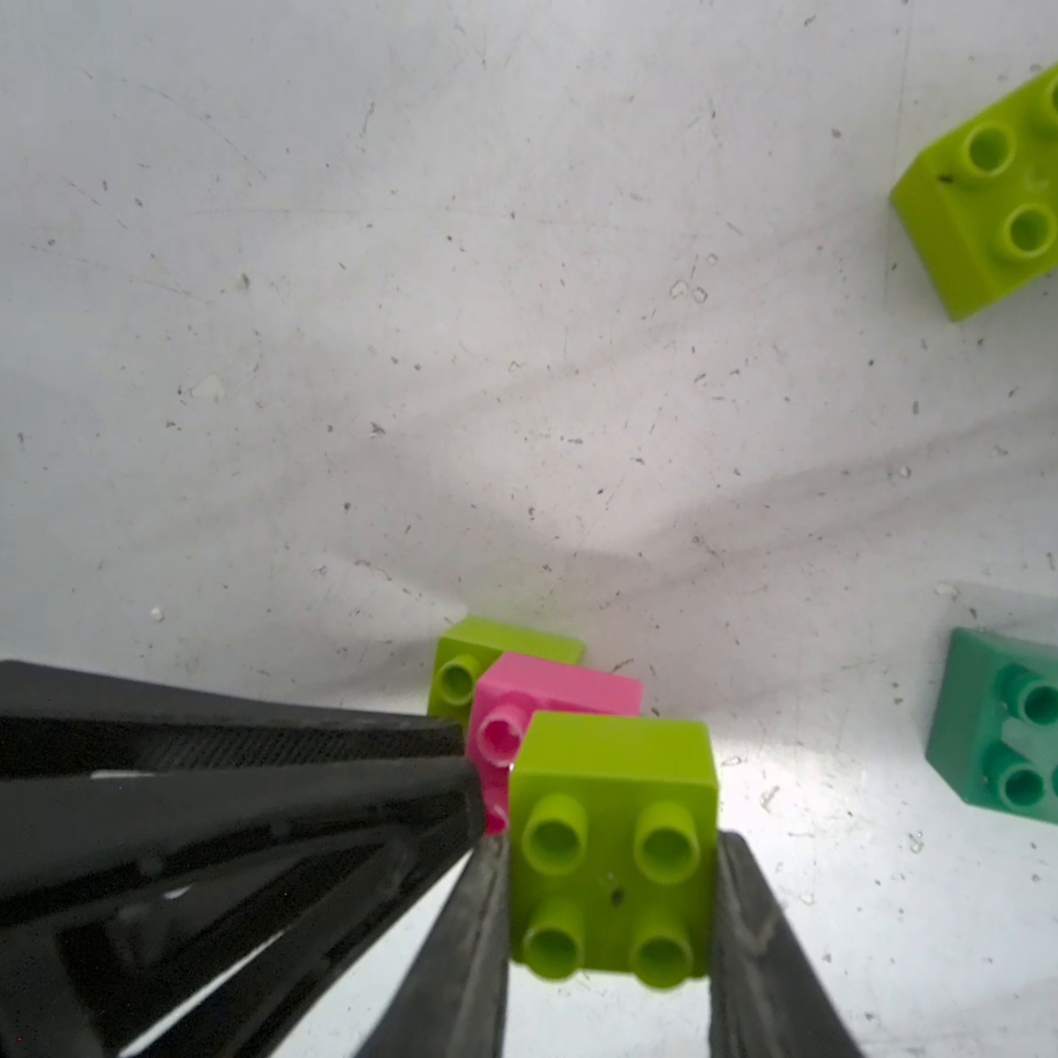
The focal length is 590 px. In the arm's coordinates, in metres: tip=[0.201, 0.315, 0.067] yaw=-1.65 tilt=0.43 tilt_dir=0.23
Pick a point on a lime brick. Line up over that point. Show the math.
Lime brick: at (615, 784)
Spot straight below the gripper: (622, 865)
Error right in the picture ≈ 0.000 m
Error up in the picture ≈ 0.016 m
Picture right, in the arm's axes = (cos(yaw), sin(yaw)) = (cos(-1.65), sin(-1.65)) = (-0.079, -0.997)
Picture up, in the arm's axes = (-sin(yaw), cos(yaw)) = (0.997, -0.079)
Move = error right × picture right + error up × picture up = 0.000 × (-0.079, -0.997) + 0.016 × (0.997, -0.079) = (0.016, -0.001) m
Target = tip + move = (0.201, 0.315) + (0.016, -0.001) = (0.217, 0.314) m
Length of the move = √(0.016² + (-0.001)²) = 0.016 m
Lined up before the move (within 0.02 m)? 0.016 < 0.02, so yes
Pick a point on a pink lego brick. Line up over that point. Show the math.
Pink lego brick: at (527, 685)
Spot straight below the gripper: (622, 865)
Error right in the picture ≈ -0.022 m
Error up in the picture ≈ 0.020 m
Picture right, in the arm's axes = (cos(yaw), sin(yaw)) = (cos(-1.65), sin(-1.65)) = (-0.079, -0.997)
Picture up, in the arm's axes = (-sin(yaw), cos(yaw)) = (0.997, -0.079)
Move = error right × picture right + error up × picture up = -0.022 × (-0.079, -0.997) + 0.020 × (0.997, -0.079) = (0.022, 0.020) m
Target = tip + move = (0.201, 0.315) + (0.022, 0.020) = (0.223, 0.335) m
Length of the move = √(0.022² + 0.020²) = 0.030 m
Lined up before the move (within 0.02 m)? 0.030 ≥ 0.02, so no
